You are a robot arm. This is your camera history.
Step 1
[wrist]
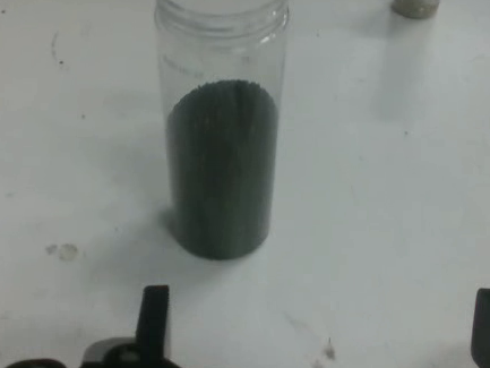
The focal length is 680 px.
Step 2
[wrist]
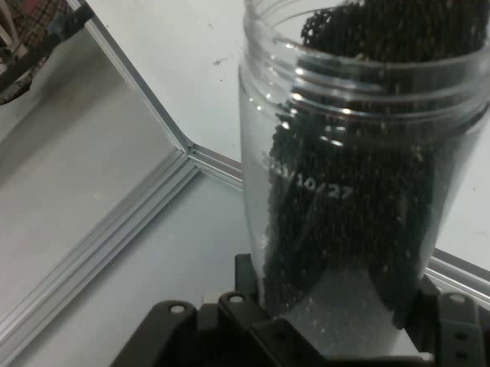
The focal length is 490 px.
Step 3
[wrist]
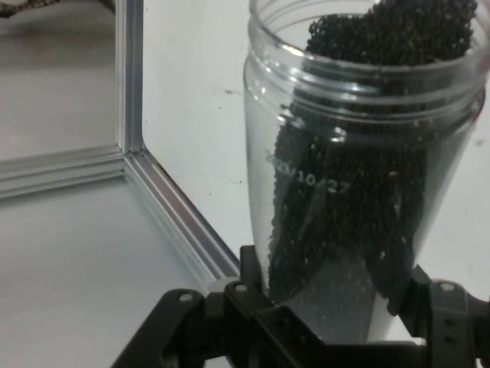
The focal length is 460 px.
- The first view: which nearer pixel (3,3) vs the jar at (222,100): the jar at (222,100)
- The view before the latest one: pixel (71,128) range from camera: 66 inches
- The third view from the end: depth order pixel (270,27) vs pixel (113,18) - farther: pixel (113,18)
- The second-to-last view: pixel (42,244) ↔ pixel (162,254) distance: 17 inches
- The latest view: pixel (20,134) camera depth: 49 inches
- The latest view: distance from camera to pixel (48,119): 53 inches
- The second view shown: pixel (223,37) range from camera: 20 inches
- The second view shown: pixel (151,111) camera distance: 43 inches
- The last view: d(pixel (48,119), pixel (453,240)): 49 inches
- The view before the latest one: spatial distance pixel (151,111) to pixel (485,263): 31 inches
